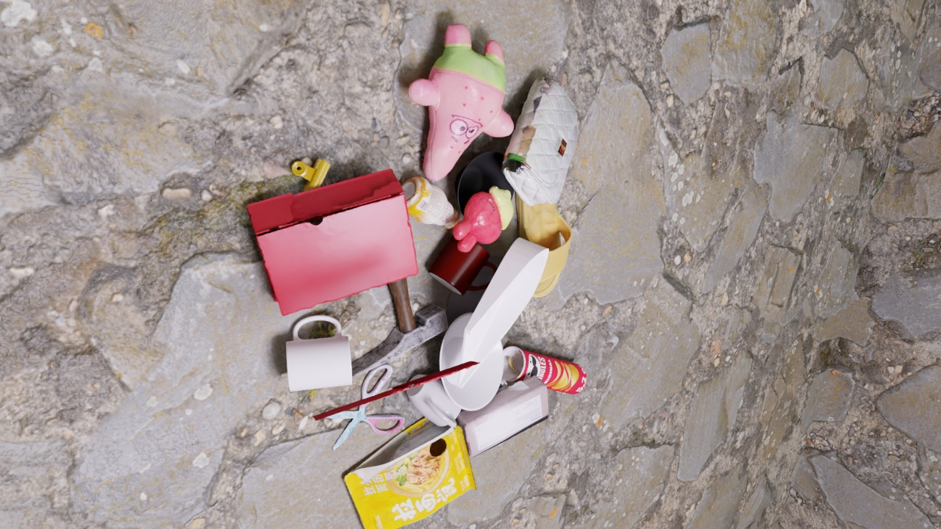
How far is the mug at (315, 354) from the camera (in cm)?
101.2
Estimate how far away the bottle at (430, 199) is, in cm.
107.5
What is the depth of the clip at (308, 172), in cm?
95.1
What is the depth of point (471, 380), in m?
1.201
